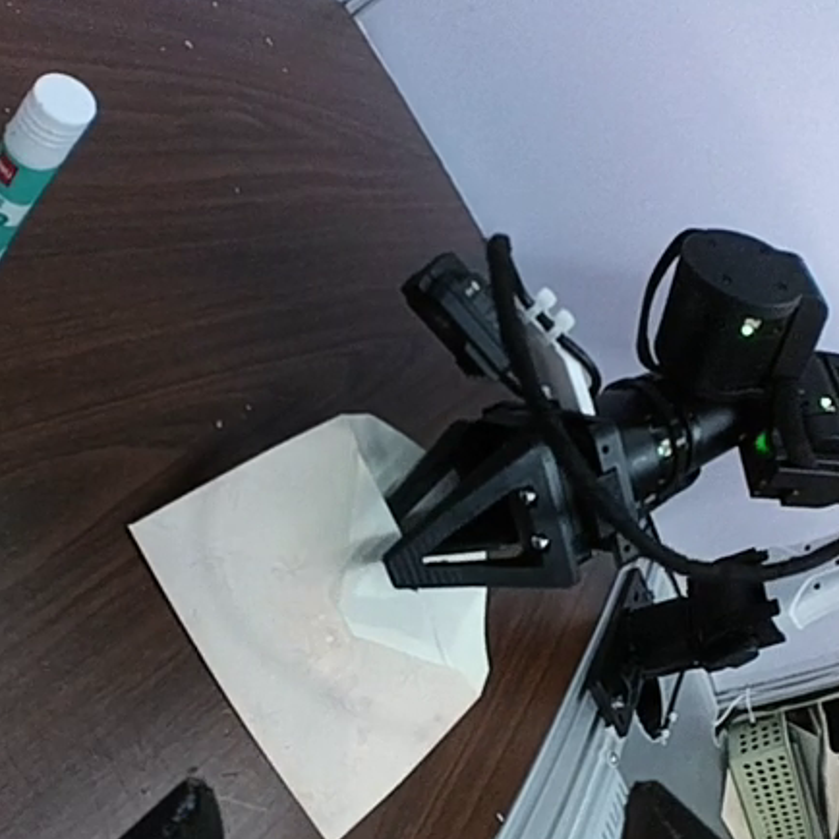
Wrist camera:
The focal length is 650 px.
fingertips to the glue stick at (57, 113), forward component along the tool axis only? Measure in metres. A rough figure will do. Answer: 0.12 metres
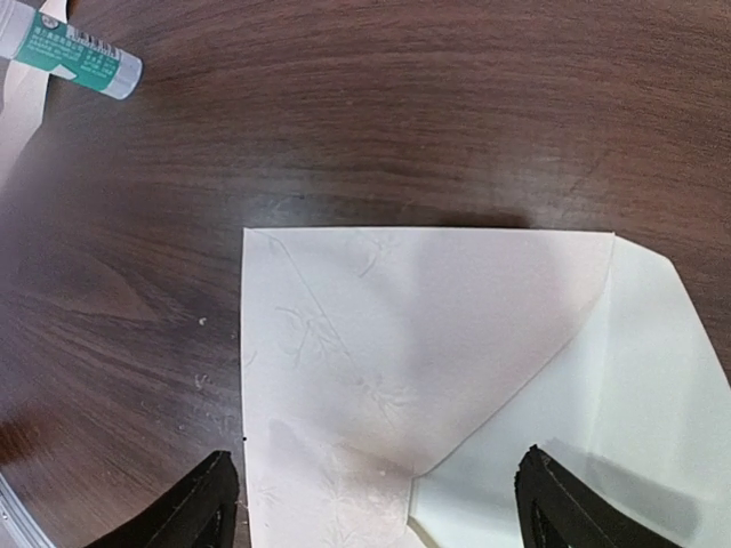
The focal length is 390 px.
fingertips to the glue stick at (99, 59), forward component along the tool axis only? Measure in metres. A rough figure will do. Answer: 0.09 metres
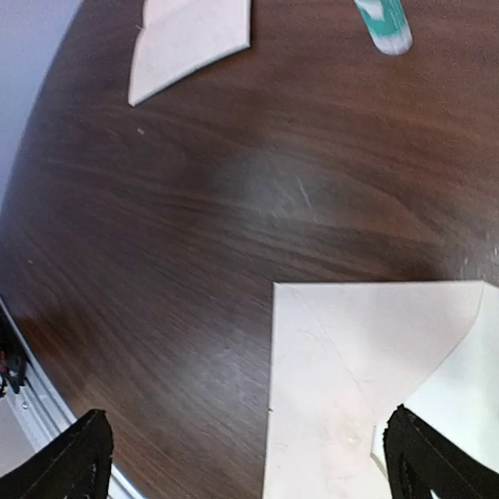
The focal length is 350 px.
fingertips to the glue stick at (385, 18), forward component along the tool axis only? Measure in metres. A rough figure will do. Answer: 0.12 metres
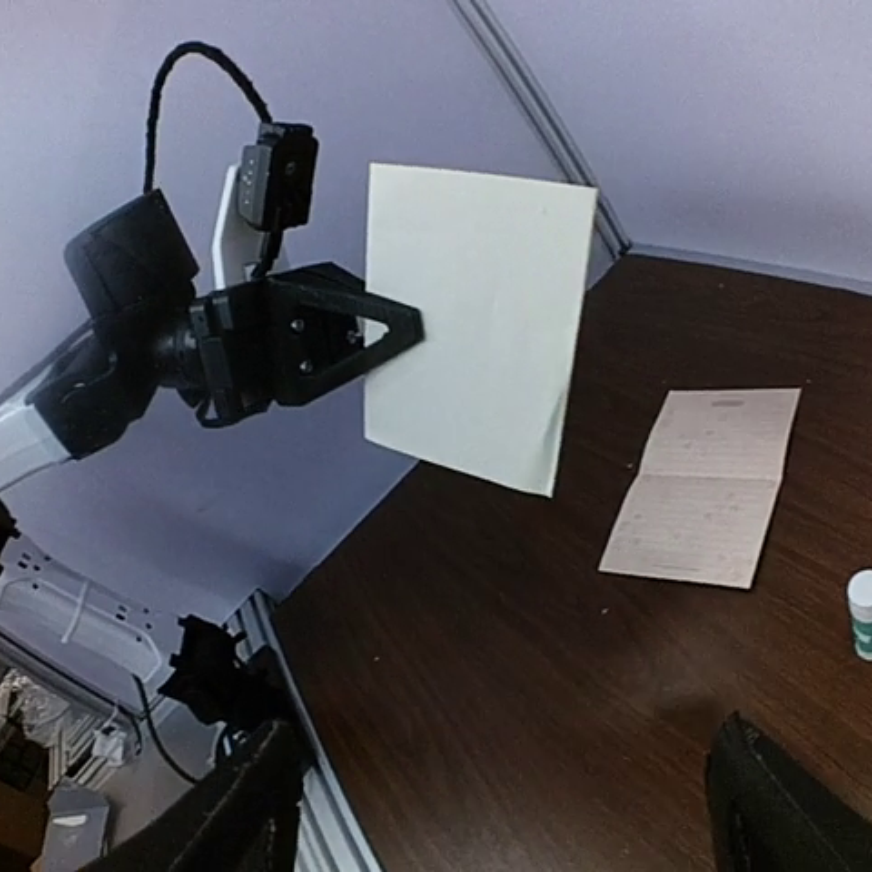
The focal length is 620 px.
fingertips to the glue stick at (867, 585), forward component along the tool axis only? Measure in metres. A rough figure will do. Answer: 0.17 metres
